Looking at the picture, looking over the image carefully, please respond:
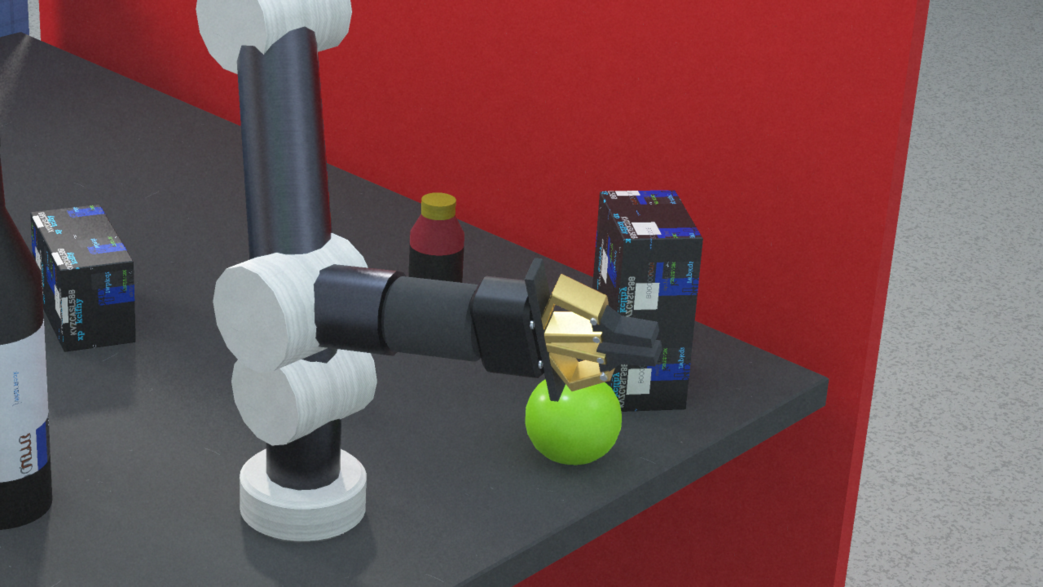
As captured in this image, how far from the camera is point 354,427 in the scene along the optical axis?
1.701m

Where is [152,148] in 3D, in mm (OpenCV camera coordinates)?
(-380, -149, 2194)

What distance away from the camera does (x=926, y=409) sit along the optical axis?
3.768 metres

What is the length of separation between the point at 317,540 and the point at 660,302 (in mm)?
352

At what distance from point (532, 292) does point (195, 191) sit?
89.3 centimetres

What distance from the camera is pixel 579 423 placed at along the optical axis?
1626 mm

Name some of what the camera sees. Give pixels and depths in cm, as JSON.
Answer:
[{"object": "box", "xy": [84, 277], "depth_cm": 176.5}]

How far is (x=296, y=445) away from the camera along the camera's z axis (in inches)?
60.18

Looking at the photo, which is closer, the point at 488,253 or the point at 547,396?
the point at 547,396

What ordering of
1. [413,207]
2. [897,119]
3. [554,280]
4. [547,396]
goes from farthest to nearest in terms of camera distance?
1. [413,207]
2. [554,280]
3. [897,119]
4. [547,396]

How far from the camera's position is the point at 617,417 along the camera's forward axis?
5.401ft

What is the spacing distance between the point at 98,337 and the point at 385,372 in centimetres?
24.4

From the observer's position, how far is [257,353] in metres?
1.347

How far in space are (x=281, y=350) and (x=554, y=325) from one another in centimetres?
17.3

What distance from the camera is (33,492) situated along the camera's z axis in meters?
1.542

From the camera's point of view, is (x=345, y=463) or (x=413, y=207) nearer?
(x=345, y=463)

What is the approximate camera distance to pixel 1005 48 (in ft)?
18.267

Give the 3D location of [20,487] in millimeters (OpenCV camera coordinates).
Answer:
(-361, 139, 1532)
